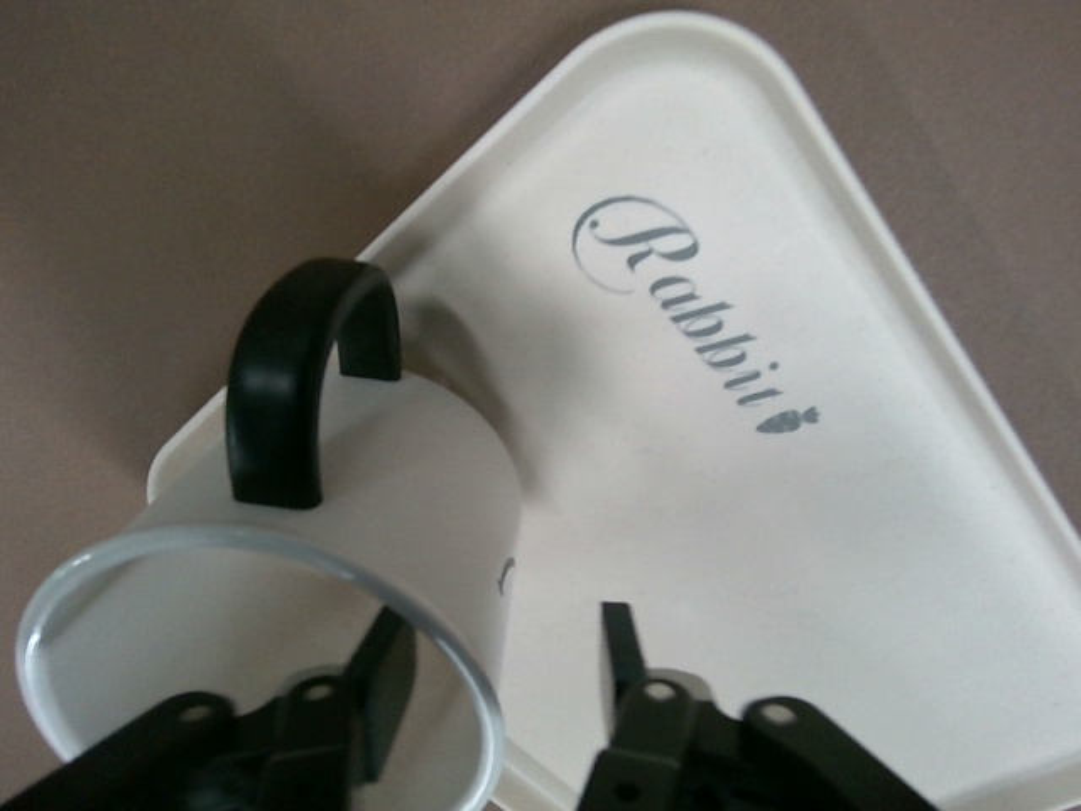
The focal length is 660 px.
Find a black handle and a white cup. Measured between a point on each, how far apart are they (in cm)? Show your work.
Black handle: at (306, 389), depth ≈ 11.1 cm
White cup: at (407, 490), depth ≈ 13.4 cm
Difference in the image plane ≈ 2.4 cm
Depth difference = 13.4 - 11.1 = 2.3 cm
Distance = √(difference in the image plane² + depth difference²) = √(2.4² + 2.3²) = 3.3 cm
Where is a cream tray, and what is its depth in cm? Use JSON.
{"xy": [811, 509], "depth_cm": 20.0}
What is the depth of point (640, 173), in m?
0.16
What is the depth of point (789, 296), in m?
0.17
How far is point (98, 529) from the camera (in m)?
0.22
